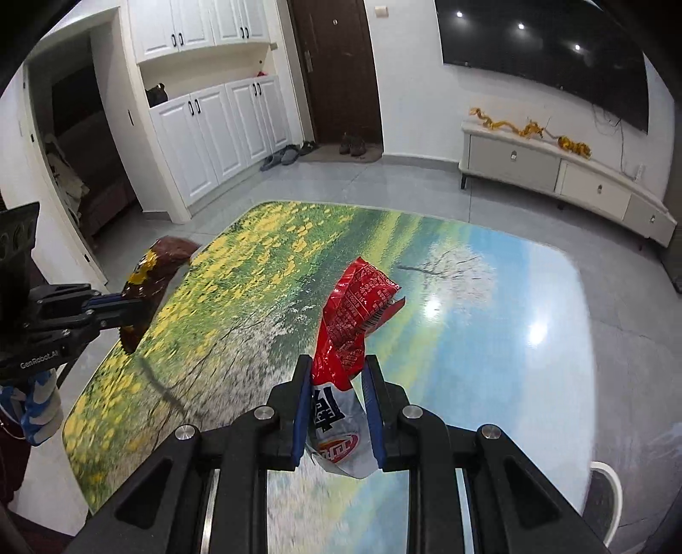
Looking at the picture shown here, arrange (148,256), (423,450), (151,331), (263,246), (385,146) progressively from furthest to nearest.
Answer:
(385,146) → (263,246) → (151,331) → (148,256) → (423,450)

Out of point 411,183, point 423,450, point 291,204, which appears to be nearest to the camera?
point 423,450

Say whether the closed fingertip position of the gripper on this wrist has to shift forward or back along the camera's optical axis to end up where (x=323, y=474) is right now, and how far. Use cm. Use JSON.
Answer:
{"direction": "forward", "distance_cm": 3.6}

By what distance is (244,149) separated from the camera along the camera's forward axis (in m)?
1.97

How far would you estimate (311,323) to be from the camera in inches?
10.63

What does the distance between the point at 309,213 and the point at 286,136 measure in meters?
2.53

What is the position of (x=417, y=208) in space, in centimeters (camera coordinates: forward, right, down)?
(131.7, 43.5, -47.9)

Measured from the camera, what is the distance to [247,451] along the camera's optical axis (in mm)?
61

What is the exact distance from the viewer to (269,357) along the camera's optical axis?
0.815 feet

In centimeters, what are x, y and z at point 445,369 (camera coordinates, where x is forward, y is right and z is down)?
(21.1, 9.5, 6.4)

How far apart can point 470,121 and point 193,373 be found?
1893 millimetres

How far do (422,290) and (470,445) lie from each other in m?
0.23

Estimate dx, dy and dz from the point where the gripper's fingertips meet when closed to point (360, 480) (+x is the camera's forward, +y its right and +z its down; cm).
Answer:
(2.9, 1.6, 9.9)

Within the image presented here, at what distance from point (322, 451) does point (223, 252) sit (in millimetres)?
378

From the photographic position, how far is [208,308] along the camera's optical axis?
0.31 metres

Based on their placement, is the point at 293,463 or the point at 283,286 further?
the point at 283,286

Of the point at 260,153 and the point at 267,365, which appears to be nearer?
the point at 267,365

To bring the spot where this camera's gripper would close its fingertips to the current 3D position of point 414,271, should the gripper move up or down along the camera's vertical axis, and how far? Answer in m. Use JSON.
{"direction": "up", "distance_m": 0.067}

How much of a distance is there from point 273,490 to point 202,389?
126 millimetres

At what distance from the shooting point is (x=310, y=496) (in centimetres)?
15.4

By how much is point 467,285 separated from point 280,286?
8.74 inches

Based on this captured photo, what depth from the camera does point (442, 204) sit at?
1.32m

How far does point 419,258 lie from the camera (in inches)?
12.41

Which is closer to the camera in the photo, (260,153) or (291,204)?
(291,204)

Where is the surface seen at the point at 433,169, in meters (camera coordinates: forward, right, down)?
(1.690, 0.717, -0.942)

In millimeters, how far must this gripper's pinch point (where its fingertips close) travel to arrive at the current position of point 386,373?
103

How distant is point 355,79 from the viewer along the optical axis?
1858mm
